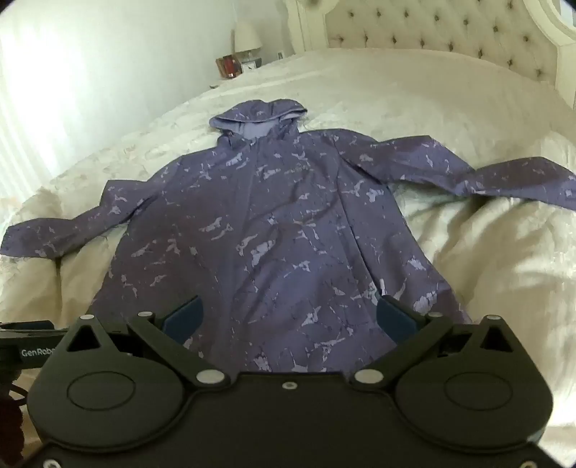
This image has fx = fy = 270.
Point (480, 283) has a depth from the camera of 220 mm.
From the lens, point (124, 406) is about 41 mm away.
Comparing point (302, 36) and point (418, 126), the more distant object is point (302, 36).
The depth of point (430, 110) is 567 mm.
